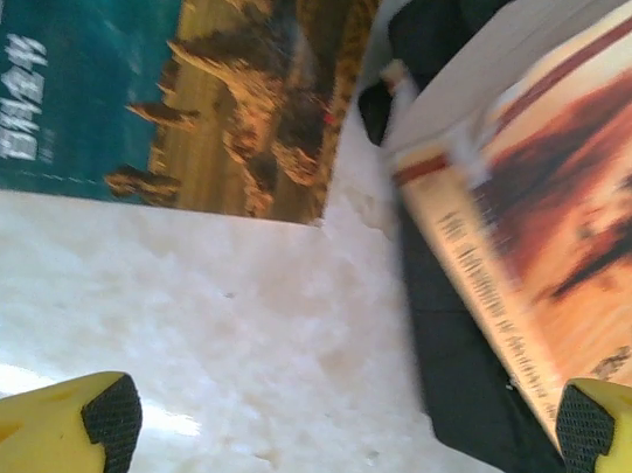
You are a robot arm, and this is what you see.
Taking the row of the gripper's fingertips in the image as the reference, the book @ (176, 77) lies above it.
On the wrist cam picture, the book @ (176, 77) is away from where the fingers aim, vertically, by 4.0 centimeters up.
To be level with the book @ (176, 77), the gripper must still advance 17.0 centimeters.
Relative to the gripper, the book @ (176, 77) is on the left.
